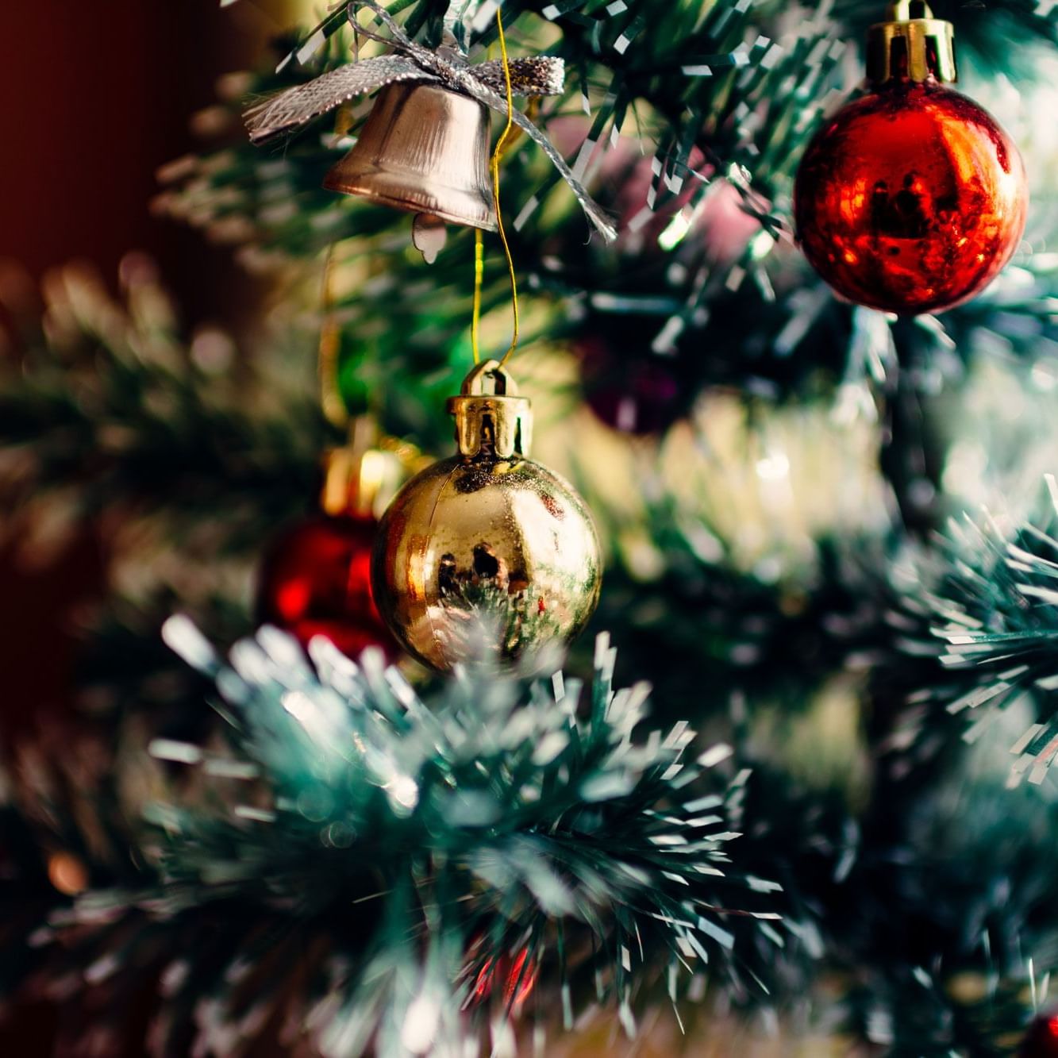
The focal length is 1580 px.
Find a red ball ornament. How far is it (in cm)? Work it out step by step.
Position in the image: (329, 561)
Opposite edges: (305, 644), (356, 423)
Size in pixels = √((356 − 305)² + (644 − 423)²) = 227 px
True size ≈ 3.7 cm
Depth = focal length × true size / size in pixels = 1580 × 3.7 / 227 = 25.8 cm
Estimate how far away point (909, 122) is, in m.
0.198
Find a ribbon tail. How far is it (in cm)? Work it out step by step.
Position in the image: (327, 93)
Opposite edges: (247, 125), (412, 61)
Size in pixels = √((412 − 247)² + (125 − 61)²) = 177 px
True size ≈ 2.2 cm
Depth = focal length × true size / size in pixels = 1580 × 2.2 / 177 = 19.6 cm
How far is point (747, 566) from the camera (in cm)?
27.0
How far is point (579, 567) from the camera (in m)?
0.203
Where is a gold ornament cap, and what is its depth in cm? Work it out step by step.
Position in the image: (491, 415)
Opposite edges: (478, 364), (502, 458)
Size in pixels = √((502 − 478)² + (458 − 364)²) = 97 px
True size ≈ 1.3 cm
Depth = focal length × true size / size in pixels = 1580 × 1.3 / 97 = 21.2 cm
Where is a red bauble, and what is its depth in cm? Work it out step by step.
Position in the image: (911, 199)
Opposite edges: (816, 267), (1004, 133)
Size in pixels = √((1004 − 816)² + (267 − 133)²) = 231 px
True size ≈ 2.9 cm
Depth = focal length × true size / size in pixels = 1580 × 2.9 / 231 = 19.8 cm
